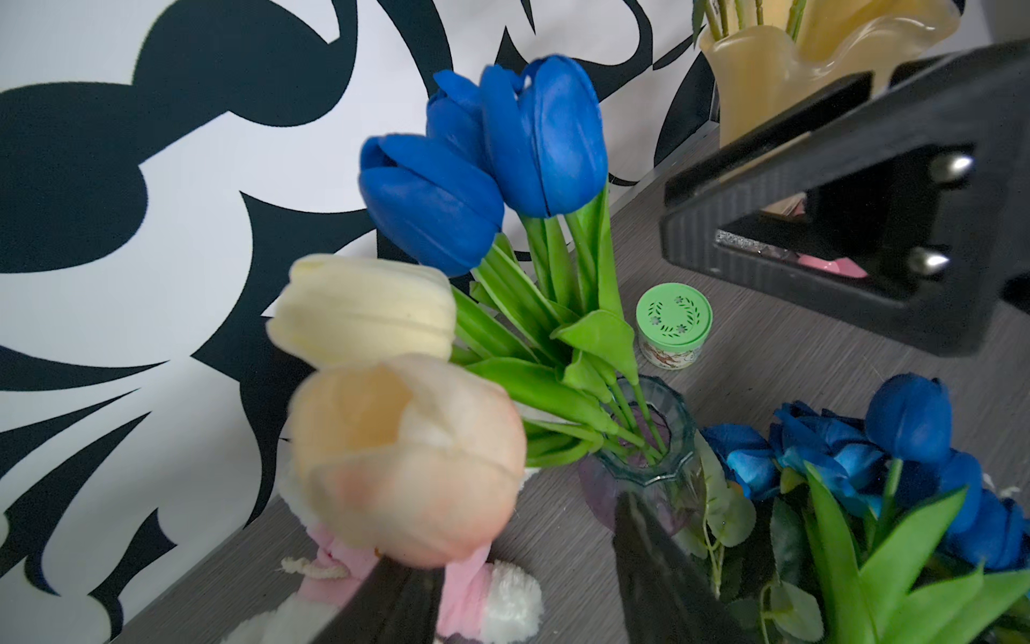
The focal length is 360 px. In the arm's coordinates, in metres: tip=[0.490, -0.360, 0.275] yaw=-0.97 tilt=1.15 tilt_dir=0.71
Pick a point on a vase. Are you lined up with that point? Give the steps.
Vase: at (663, 481)
Going straight down, the gripper lands at: (525, 513)
Offset right in the image ≈ 0.048 m
Offset up in the image ≈ 0.033 m
Image right, in the arm's axes = (cos(yaw), sin(yaw)) = (cos(-0.97), sin(-0.97)) = (0.565, -0.825)
Image up, in the arm's axes = (-sin(yaw), cos(yaw)) = (0.825, 0.565)
Move = offset right × image right + offset up × image up = 0.048 × (0.565, -0.825) + 0.033 × (0.825, 0.565) = (0.054, -0.021) m
Goal = tip + move = (0.490, -0.360) + (0.054, -0.021) = (0.544, -0.381) m
Length of the move = √(0.054² + (-0.021)²) = 0.058 m
Lined up (within 0.02 m)? 0.058 ≥ 0.02, so no
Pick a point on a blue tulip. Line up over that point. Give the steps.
Blue tulip: at (541, 110)
Going straight down, the gripper lands at: (525, 513)
Offset right in the image ≈ 0.020 m
Offset up in the image ≈ 0.075 m
Image right, in the arm's axes = (cos(yaw), sin(yaw)) = (cos(-0.97), sin(-0.97)) = (0.565, -0.825)
Image up, in the arm's axes = (-sin(yaw), cos(yaw)) = (0.825, 0.565)
Move = offset right × image right + offset up × image up = 0.020 × (0.565, -0.825) + 0.075 × (0.825, 0.565) = (0.073, 0.026) m
Goal = tip + move = (0.490, -0.360) + (0.073, 0.026) = (0.563, -0.334) m
Length of the move = √(0.073² + 0.026²) = 0.077 m
Lined up before moving (within 0.02 m)? 0.077 ≥ 0.02, so no
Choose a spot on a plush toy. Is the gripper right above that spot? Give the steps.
Plush toy: at (491, 605)
Going straight down, the gripper lands at: (525, 513)
Offset right in the image ≈ -0.076 m
Offset up in the image ≈ -0.015 m
Image right, in the arm's axes = (cos(yaw), sin(yaw)) = (cos(-0.97), sin(-0.97)) = (0.565, -0.825)
Image up, in the arm's axes = (-sin(yaw), cos(yaw)) = (0.825, 0.565)
Move = offset right × image right + offset up × image up = -0.076 × (0.565, -0.825) + (-0.015) × (0.825, 0.565) = (-0.055, 0.054) m
Goal = tip + move = (0.490, -0.360) + (-0.055, 0.054) = (0.435, -0.306) m
Length of the move = √((-0.055)² + 0.054²) = 0.077 m
Lined up (within 0.02 m)? 0.077 ≥ 0.02, so no
